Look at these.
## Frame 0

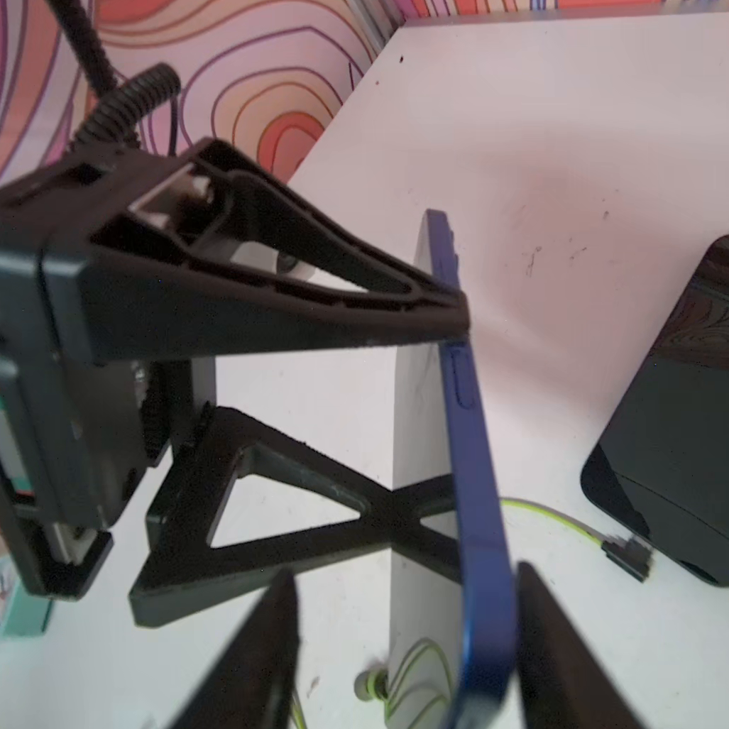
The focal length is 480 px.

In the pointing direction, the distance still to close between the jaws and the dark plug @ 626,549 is 3.4 inches.
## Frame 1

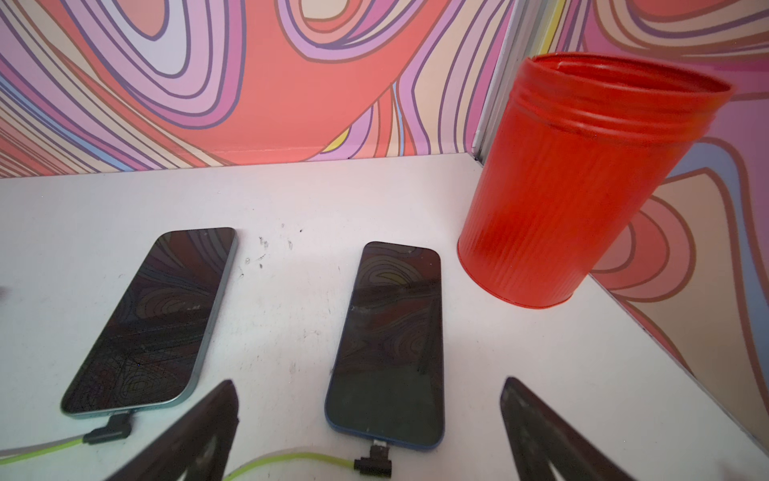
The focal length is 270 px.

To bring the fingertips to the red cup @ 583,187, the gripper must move 4.9 inches to the right, 1.7 inches up and 3.8 inches forward.
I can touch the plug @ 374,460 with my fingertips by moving 0.0 inches to the right, 3.0 inches down and 0.7 inches forward.
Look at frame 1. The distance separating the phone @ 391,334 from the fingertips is 4.0 inches.
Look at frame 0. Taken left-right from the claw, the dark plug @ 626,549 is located 3.8 inches to the right.
